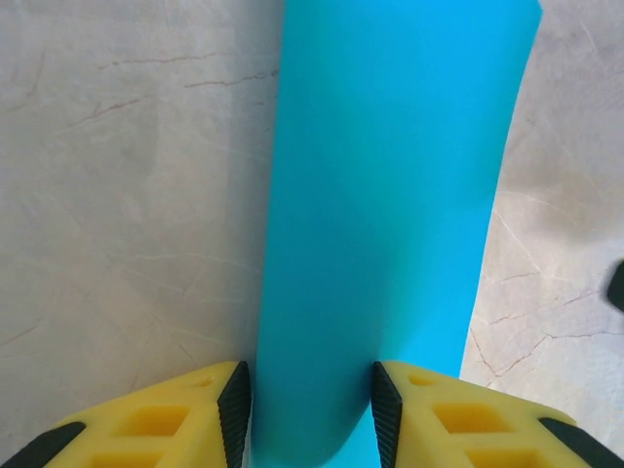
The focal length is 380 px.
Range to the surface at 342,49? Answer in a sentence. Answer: The z-distance from the camera to the surface at 342,49 is 0.079 m.
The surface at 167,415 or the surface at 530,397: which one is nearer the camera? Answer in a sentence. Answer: The nearer to the camera, of the surface at 167,415 and the surface at 530,397, is the surface at 167,415.
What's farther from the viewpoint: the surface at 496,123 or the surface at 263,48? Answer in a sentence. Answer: Between the surface at 496,123 and the surface at 263,48, the object deeper in the scene is the surface at 496,123.
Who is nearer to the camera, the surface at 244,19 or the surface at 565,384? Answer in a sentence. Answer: Between the surface at 565,384 and the surface at 244,19, the nearer to the camera turns out to be the surface at 244,19.
